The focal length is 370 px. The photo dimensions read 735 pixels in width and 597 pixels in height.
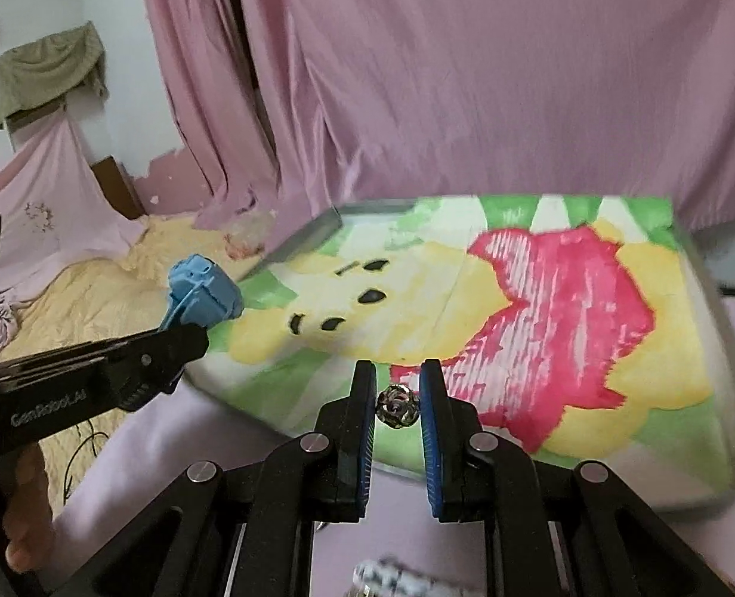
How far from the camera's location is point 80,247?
156.6 cm

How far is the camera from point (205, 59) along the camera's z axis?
105.6 cm

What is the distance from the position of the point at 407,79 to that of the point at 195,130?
3.652 feet

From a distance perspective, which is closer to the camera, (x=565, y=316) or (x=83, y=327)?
(x=565, y=316)

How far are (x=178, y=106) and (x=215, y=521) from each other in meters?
1.794

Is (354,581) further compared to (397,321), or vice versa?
(397,321)

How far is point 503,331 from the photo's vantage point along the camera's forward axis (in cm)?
22.0

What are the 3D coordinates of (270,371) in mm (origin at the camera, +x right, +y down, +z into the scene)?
(-67, 50, 243)

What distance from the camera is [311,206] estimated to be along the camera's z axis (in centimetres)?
91.3

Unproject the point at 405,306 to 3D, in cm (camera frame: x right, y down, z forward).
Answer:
(2.8, 0.6, 26.4)

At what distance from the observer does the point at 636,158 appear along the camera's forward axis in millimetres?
657

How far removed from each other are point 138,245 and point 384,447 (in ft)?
6.603

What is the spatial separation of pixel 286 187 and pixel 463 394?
1.049 m

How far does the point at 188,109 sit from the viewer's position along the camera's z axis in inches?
53.04

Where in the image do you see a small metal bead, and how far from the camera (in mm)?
(397, 406), 116 mm

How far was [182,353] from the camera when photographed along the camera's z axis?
0.157m

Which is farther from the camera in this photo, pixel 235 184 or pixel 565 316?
pixel 235 184

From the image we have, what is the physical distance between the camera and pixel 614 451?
0.436ft
